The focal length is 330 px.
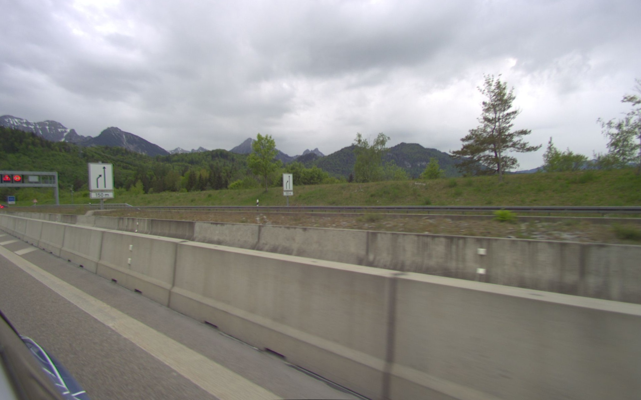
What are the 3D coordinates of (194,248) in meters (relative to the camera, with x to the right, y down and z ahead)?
(-3.98, 1.58, 10.98)

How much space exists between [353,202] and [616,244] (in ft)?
82.4

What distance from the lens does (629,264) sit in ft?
14.3

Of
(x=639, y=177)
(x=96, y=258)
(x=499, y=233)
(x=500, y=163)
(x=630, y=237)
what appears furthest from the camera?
(x=500, y=163)

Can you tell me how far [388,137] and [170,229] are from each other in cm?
2927

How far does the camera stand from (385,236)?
6668 millimetres

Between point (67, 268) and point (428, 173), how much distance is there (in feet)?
99.7

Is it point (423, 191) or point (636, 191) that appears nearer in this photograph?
point (636, 191)

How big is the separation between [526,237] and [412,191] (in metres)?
23.1

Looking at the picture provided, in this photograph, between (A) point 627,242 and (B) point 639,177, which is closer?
(A) point 627,242

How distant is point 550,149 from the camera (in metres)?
27.3

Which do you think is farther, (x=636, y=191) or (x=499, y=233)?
(x=636, y=191)

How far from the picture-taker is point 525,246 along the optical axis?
509 cm

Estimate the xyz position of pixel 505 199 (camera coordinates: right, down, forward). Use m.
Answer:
(12.51, 0.03, 21.89)

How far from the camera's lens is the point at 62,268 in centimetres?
775

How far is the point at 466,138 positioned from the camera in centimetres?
3240

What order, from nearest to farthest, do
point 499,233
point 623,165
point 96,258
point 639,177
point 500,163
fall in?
1. point 499,233
2. point 96,258
3. point 639,177
4. point 623,165
5. point 500,163

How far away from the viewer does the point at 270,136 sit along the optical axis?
40441 mm

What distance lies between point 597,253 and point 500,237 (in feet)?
3.91

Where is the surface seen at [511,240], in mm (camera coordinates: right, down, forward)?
(3072, 629, 5225)

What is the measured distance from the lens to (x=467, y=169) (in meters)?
31.1

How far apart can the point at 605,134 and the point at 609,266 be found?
3061 cm

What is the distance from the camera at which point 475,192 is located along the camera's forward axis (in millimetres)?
24224
